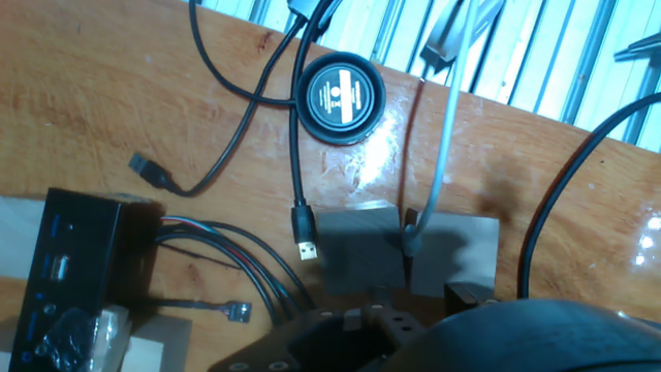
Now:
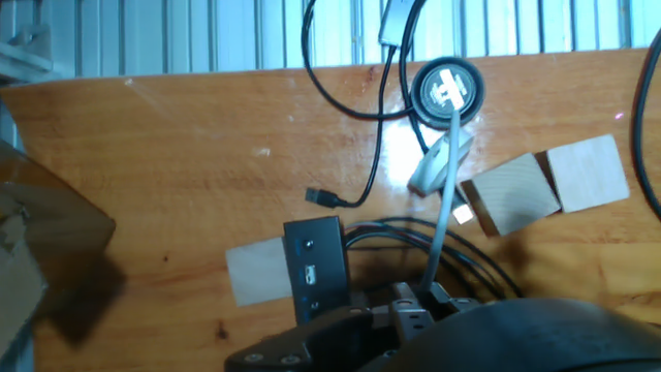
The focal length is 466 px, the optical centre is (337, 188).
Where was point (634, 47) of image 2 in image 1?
[576, 125]
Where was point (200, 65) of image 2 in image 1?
out of view
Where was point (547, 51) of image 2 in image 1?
[477, 93]
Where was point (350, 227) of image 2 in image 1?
[171, 219]
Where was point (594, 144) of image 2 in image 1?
[476, 224]
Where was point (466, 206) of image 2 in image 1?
[312, 242]
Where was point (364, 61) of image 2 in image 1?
[263, 21]
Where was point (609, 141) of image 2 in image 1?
[495, 226]
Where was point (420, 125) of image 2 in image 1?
[300, 127]
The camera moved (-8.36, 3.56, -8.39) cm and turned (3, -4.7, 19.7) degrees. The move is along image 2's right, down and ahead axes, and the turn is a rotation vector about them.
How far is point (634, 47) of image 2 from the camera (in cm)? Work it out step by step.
In image 1: (576, 125)
Lens distortion: small
With the camera's turn undone = (576, 125) rotated by (-3, 4.7, -19.7) degrees = (590, 61)
Shift in x = 590 - 634 = -44 px
Pixels from centre = 590 - 337 = 253 px
Depth = (focal length × move right - pixels from centre × move ahead) / shift = (466 × (-8.36) - 253 × (-8.39)) / (-44) = (-3895.76 - (-2122.67)) / (-44) = -1773.09 / (-44) = 40.3 cm
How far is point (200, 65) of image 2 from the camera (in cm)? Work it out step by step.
In image 1: out of view, so can't triangulate
Depth ≈ 44.2 cm
